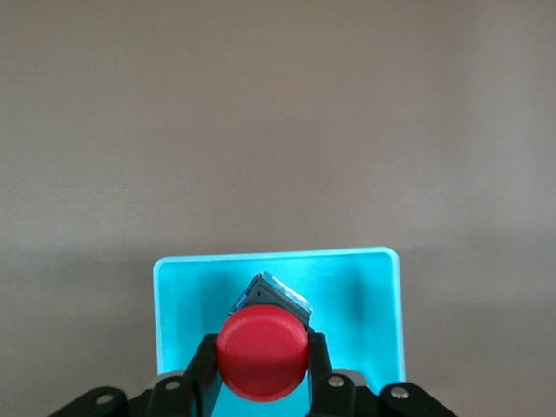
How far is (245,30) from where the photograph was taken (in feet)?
0.958

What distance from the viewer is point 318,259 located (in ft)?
0.911

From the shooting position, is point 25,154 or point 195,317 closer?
point 195,317

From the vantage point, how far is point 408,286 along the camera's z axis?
276 millimetres

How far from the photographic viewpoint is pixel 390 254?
20.7 centimetres

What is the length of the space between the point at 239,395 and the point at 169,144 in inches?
8.11

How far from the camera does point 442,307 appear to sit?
27.4cm

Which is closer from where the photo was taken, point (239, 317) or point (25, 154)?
point (239, 317)

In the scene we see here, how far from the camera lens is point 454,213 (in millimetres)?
278

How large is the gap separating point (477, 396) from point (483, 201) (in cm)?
15.1

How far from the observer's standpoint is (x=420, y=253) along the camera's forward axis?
0.277 metres

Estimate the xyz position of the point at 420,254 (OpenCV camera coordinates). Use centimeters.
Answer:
(11.1, 3.6, 27.7)

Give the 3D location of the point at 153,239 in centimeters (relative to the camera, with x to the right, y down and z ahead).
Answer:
(-9.8, 2.5, 28.4)

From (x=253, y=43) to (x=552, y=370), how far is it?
34.7 centimetres

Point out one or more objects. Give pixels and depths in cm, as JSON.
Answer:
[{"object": "cyan bin", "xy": [373, 269], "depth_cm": 24.4}, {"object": "red button", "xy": [264, 353], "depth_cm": 13.9}]

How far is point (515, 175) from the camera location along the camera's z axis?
0.278 meters

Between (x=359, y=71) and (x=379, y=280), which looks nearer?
(x=379, y=280)

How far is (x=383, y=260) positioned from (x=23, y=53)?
1.052 feet
